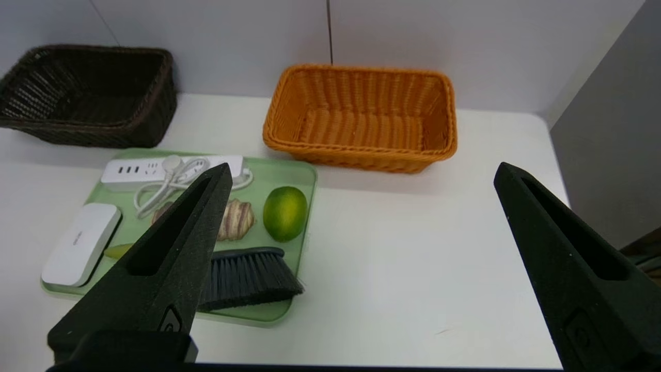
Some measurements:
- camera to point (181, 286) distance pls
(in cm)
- around 7.9cm
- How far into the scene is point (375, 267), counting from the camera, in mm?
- around 475mm
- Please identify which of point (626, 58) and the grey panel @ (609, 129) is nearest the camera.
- point (626, 58)
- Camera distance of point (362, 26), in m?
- around 0.532m
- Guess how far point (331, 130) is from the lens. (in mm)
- around 613mm
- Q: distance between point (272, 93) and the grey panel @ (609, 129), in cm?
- around 80.6cm
